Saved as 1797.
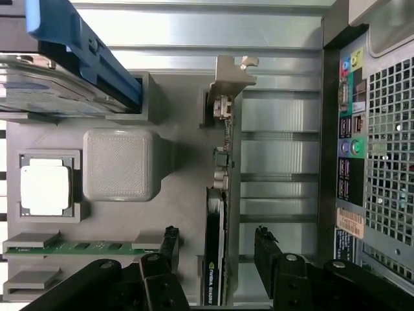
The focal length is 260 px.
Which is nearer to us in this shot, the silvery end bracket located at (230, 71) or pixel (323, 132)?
The silvery end bracket located at (230, 71)
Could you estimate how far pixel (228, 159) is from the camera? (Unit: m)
0.164 m
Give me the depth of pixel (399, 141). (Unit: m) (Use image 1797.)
0.156 m
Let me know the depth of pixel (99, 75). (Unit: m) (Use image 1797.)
0.122 m
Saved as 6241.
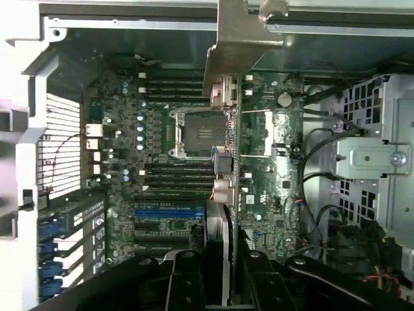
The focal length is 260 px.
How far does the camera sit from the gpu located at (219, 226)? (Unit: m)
0.126 m
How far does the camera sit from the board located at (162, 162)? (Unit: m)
0.370 m
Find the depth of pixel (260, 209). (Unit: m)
0.375 m
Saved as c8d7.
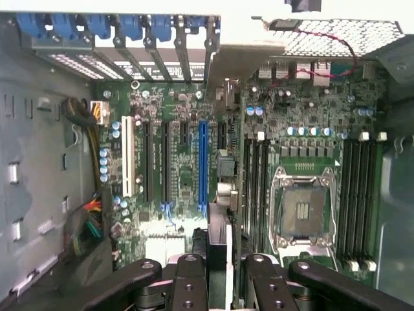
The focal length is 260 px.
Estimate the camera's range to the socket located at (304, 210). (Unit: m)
0.294 m
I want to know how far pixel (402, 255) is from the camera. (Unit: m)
0.263 m
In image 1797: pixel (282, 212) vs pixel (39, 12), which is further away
Pixel (282, 212)
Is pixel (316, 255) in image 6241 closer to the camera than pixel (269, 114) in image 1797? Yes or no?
No
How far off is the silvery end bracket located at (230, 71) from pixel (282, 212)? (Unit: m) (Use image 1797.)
0.172 m
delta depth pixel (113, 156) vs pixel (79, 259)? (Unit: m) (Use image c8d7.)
0.068 m
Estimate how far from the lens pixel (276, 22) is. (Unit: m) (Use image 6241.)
0.216 m
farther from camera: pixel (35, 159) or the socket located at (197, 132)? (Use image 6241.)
The socket located at (197, 132)
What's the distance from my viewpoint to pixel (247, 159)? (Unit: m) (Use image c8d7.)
0.283 m
